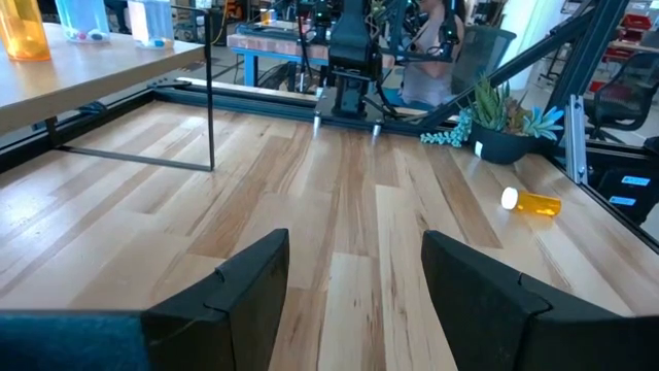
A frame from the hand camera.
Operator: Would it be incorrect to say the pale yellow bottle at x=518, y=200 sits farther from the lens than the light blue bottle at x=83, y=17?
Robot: no
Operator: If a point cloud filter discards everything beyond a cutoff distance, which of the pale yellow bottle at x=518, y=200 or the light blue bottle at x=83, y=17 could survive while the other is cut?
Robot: the light blue bottle
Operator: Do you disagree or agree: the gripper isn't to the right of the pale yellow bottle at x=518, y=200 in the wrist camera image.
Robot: agree
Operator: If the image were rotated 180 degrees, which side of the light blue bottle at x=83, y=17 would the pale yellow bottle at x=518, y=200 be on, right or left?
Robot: left
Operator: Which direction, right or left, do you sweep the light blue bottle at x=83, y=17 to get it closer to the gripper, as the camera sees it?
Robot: right
